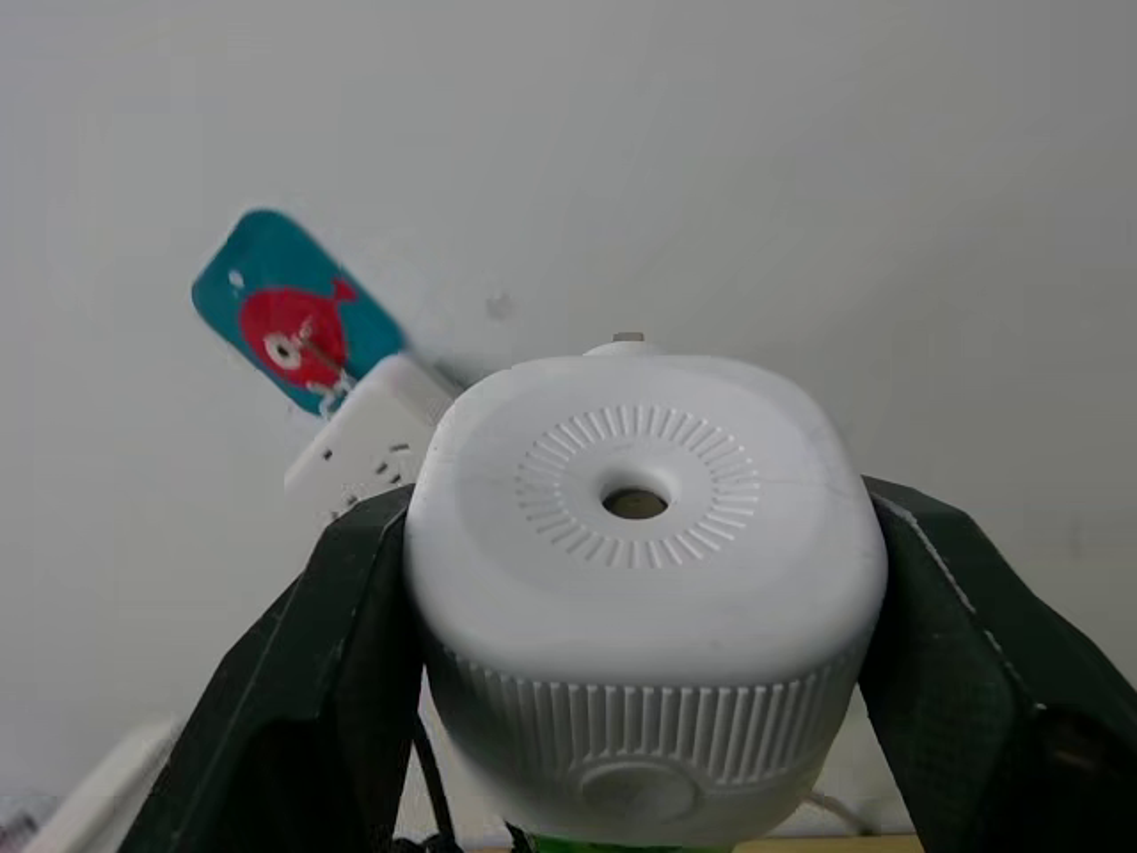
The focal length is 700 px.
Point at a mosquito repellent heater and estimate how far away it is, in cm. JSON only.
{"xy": [645, 550], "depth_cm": 7.7}
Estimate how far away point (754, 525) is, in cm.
7.9
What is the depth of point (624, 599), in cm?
7.1
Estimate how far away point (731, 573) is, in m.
0.07
